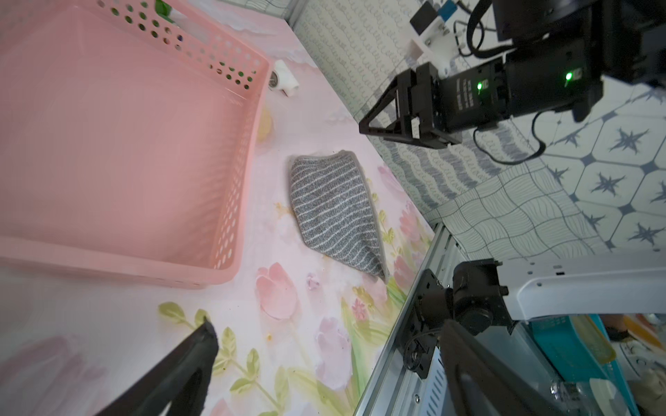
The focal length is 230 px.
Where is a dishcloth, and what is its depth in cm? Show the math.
Pixel: (332, 209)
Edge pixels: (322, 155), (344, 264)
Apparent size = √((344 - 322)² + (264 - 155)²) = 111 px
True size ≈ 19.9 cm
Depth = focal length × true size / apparent size = 230 × 19.9 / 111 = 41.2 cm
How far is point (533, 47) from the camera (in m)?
0.200
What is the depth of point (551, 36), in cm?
19.1
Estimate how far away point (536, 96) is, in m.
0.207
